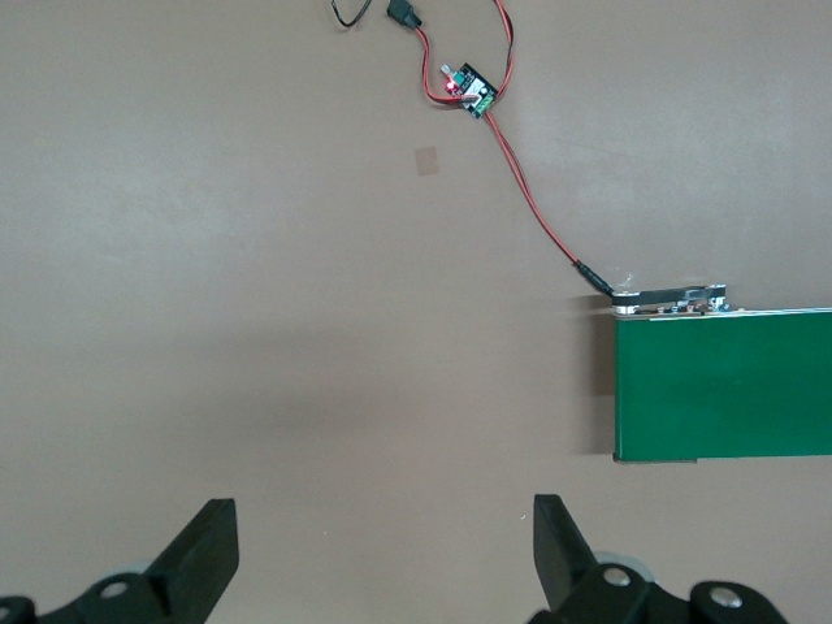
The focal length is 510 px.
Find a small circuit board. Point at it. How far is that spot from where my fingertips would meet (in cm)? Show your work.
Where the fingertips would meet: pixel (388, 508), depth ~ 16.4 cm
Small circuit board: pixel (466, 83), depth ~ 53.5 cm
Forward = object depth - fingertip depth = 53.5 - 16.4 = 37.1 cm
Right of the fingertips ~ 5.9 cm
Down from the fingertips ~ -31.2 cm
Straight-line distance = sqrt(forward**2 + right**2 + down**2) = sqrt(37.1**2 + 5.9**2 + (-31.2)**2) = 48.8 cm
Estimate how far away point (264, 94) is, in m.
0.560
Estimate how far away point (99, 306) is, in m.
0.612
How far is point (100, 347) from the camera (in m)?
0.621
